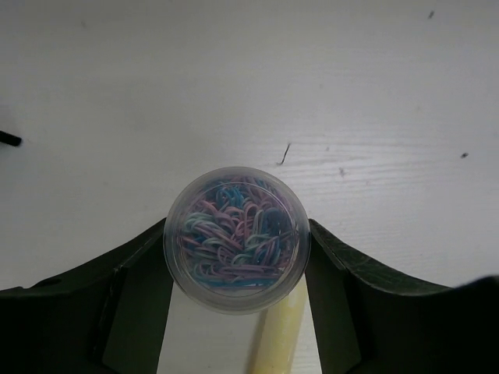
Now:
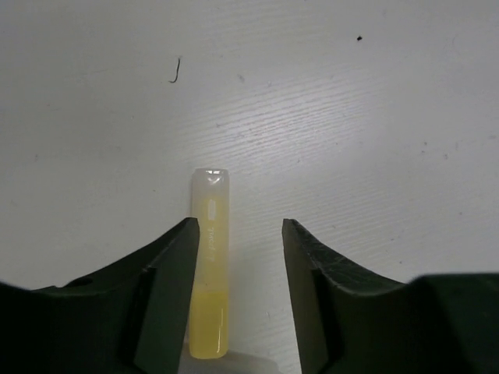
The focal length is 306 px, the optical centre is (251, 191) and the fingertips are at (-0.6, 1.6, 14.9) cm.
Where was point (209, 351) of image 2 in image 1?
out of view
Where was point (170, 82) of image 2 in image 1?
[276, 163]
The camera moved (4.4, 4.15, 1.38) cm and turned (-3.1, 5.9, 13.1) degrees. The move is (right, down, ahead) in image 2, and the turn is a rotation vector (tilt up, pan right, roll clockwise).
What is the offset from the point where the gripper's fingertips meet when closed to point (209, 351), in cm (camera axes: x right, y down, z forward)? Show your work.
Match in image 1: out of view, so can't triangulate
Estimated depth ≈ 18.4 cm
Right of the camera = (x − centre x) × depth ÷ focal length = (209 − 251) × 18.4 ÷ 306 = -2.5 cm
Down from the camera = (y − centre y) × depth ÷ focal length = (351 − 191) × 18.4 ÷ 306 = 9.6 cm
From the fingertips = (right, down, depth) − fingertips = (-2.5, 9.6, 18.4) − (-0.6, 1.6, 14.9) = (-1.9, 8.0, 3.5) cm
Between the fingers? no
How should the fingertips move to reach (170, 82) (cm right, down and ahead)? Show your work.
Match in image 1: (276, 163)
Lens distortion: small
Without the rotation = (276, 163) rotated by (3.1, -5.9, -13.1) degrees = (236, 145)
Disparity in x = 236 − 170 = 66 px
Pixels from centre = 236 − 251 = -15 px
Depth = (focal length × move right − pixels from centre × move ahead) ÷ disparity = (306 × 4.4 − (-15) × 1.38) ÷ 66 = (1346.4 − (-20.7)) ÷ 66 = 1367.1 ÷ 66 = 20.7 cm
Right of the camera = (x − centre x) × depth ÷ focal length = (170 − 251) × 20.7 ÷ 306 = -5.5 cm
Down from the camera = (y − centre y) × depth ÷ focal length = (82 − 191) × 20.7 ÷ 306 = -7.4 cm
From the fingertips = (right, down, depth) − fingertips = (-5.5, -7.4, 20.7) − (-0.6, 1.6, 14.9) = (-4.9, -9.0, 5.8) cm
Between the fingers? no
